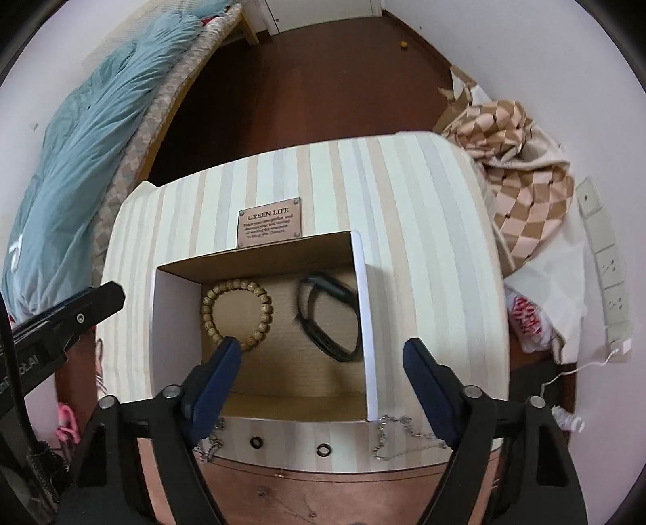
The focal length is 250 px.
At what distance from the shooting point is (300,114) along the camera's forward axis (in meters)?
0.913

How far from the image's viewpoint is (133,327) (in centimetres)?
27.1

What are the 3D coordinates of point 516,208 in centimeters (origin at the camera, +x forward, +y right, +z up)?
(43.6, 45.7, 15.4)

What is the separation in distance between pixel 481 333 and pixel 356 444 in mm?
149

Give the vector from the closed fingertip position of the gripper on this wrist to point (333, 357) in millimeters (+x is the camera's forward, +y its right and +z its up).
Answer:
(76, 9, -34)

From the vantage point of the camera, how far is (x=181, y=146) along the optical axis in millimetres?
1043

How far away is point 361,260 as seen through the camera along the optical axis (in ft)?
0.497

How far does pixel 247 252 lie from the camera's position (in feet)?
0.587

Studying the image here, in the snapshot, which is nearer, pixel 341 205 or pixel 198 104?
pixel 341 205

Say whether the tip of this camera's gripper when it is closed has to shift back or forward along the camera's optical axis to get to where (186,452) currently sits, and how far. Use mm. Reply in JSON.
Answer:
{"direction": "back", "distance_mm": 84}

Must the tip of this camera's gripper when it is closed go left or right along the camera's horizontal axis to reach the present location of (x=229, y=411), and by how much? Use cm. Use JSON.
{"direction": "left", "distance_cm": 6.8}

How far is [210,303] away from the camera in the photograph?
24.1 cm

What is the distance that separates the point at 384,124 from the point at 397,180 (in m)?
0.767

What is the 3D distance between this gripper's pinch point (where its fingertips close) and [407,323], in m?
0.105

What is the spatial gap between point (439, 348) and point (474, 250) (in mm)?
98

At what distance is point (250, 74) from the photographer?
1.130 metres

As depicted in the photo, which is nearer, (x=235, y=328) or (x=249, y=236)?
(x=235, y=328)

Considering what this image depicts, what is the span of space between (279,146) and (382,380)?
930mm

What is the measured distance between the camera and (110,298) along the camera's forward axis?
10.6 centimetres

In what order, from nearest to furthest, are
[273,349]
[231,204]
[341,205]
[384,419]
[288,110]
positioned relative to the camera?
[384,419] → [273,349] → [341,205] → [231,204] → [288,110]

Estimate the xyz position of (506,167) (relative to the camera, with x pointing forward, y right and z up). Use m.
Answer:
(0.434, 0.447, 0.257)

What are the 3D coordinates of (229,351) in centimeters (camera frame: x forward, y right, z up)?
(9.4, -3.7, -3.1)

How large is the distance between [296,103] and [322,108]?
0.144 metres

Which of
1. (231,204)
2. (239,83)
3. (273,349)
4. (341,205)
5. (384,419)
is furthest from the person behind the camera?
(239,83)

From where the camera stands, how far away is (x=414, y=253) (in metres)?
0.217

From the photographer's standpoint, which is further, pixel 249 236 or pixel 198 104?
pixel 198 104

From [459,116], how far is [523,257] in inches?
15.81
